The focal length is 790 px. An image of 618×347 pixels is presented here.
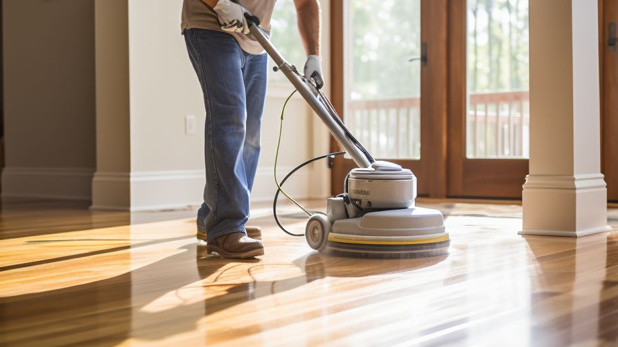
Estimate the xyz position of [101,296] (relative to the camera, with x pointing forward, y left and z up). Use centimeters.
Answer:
(180, 46, -27)

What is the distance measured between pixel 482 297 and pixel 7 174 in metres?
4.66

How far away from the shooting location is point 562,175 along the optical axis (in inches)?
113

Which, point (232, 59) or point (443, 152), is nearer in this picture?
point (232, 59)

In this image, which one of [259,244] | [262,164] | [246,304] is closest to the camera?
[246,304]

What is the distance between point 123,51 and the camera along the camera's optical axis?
445 cm

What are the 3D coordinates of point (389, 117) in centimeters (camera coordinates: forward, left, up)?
(526, -54, 37)

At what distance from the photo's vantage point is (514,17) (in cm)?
472

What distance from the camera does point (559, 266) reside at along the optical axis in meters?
2.13

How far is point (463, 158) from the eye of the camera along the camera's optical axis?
492 centimetres

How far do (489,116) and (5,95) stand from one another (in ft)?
10.8

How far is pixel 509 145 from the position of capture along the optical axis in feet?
15.7

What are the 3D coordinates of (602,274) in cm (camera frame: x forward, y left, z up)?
(198, -75, -26)

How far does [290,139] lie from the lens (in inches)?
212

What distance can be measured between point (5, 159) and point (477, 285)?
4.61 m

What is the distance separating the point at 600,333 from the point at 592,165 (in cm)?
178

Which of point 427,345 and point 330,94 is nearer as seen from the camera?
point 427,345

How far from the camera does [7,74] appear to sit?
18.4ft

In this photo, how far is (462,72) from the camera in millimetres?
4898

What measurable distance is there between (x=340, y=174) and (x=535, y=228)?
2627 millimetres

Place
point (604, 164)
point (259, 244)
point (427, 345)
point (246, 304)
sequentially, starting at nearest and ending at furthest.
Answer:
point (427, 345)
point (246, 304)
point (259, 244)
point (604, 164)

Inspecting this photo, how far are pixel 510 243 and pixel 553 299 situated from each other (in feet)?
3.38

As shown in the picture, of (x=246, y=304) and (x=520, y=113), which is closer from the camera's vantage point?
(x=246, y=304)
